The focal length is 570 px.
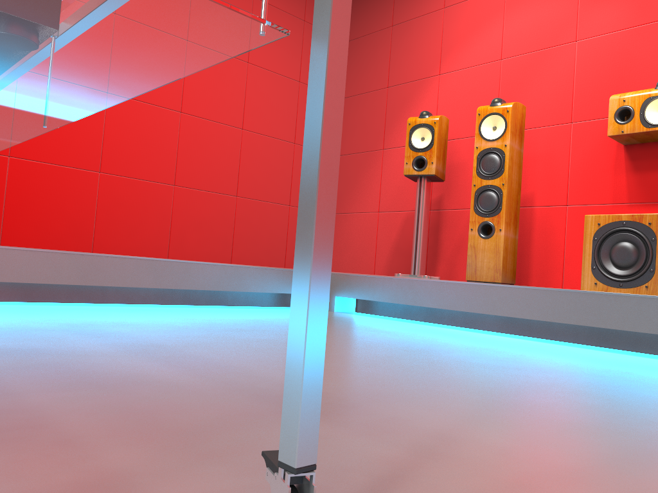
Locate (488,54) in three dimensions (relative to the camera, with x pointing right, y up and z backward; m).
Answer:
(1.09, 1.31, -3.88)

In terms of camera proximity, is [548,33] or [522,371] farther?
[548,33]

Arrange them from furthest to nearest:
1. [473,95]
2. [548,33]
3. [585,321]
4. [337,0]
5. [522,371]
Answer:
[473,95]
[548,33]
[585,321]
[522,371]
[337,0]

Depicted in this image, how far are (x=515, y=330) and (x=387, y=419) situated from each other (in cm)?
213

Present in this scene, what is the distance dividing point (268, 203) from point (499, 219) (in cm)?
189

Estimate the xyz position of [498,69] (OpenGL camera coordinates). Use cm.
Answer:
(113, 119, -381)

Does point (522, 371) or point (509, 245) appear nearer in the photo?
point (522, 371)

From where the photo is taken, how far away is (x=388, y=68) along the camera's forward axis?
4544 mm

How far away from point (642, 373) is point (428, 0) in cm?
337

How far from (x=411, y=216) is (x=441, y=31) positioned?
1.38 meters

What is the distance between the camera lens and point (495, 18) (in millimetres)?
3861

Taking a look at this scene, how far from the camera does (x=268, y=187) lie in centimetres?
436

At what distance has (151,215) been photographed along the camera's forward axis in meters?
3.72

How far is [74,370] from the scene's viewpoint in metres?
1.19

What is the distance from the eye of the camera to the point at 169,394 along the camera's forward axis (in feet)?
3.41

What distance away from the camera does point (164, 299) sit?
3148 mm

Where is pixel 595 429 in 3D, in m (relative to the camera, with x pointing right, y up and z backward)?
(0.48, -0.33, -1.02)

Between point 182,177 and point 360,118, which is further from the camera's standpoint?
point 360,118

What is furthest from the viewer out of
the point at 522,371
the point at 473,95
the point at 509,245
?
the point at 473,95

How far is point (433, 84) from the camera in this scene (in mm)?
4200

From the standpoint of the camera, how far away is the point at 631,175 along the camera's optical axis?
3.14 metres

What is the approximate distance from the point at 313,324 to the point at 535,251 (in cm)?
327

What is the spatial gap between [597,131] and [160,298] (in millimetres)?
2658
